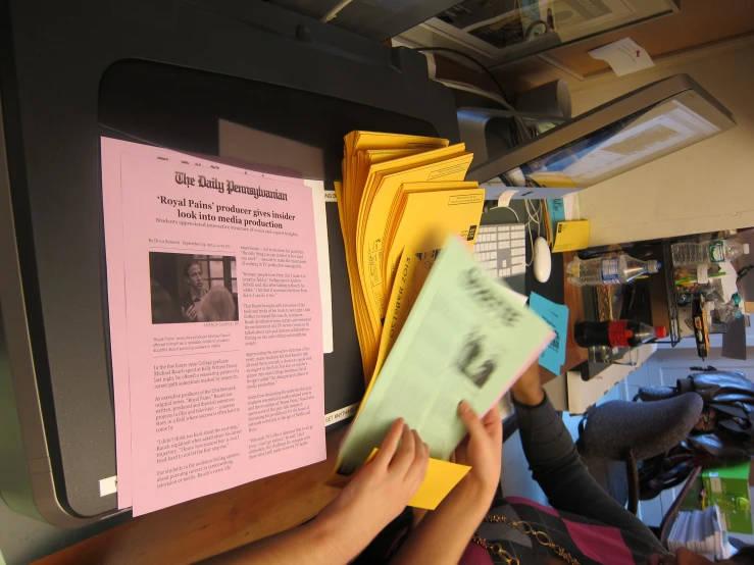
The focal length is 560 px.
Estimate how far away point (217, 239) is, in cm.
45.0
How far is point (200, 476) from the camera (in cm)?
44.6
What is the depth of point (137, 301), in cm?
41.8
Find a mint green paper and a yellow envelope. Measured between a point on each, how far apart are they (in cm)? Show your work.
Mint green paper: pixel (448, 358), depth ≈ 56.2 cm
Yellow envelope: pixel (351, 213), depth ≈ 52.9 cm
Offset in the image plane ≈ 17.1 cm
Depth offset = 56.2 − 52.9 = 3.3 cm
Total distance = √(offset in the image plane² + depth offset²) = √(17.1² + 3.3²) = 17.4 cm
